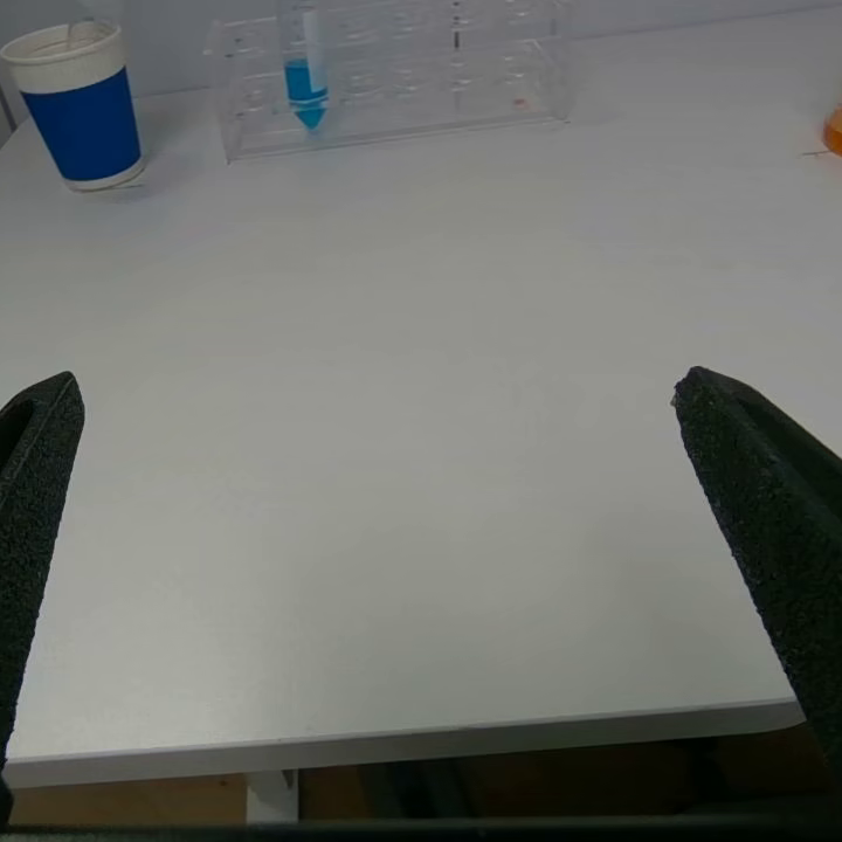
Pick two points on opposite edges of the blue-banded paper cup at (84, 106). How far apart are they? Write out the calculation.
True size ≈ 6.4 cm
Endpoints: (32, 115), (132, 98)
Size in the image = √((132 - 32)² + (115 - 98)²) = 101 px
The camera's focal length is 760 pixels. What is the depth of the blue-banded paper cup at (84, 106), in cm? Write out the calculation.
Depth = focal length × true size / size in the image = 760 × 6.4 / 101 = 48.2 cm
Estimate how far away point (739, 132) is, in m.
0.45
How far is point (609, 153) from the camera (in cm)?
45.7
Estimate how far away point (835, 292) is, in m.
0.33
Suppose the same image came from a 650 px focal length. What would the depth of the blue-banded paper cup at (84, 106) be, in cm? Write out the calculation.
Depth = focal length × true size / size in the image = 650 × 6.4 / 101 = 41.2 cm
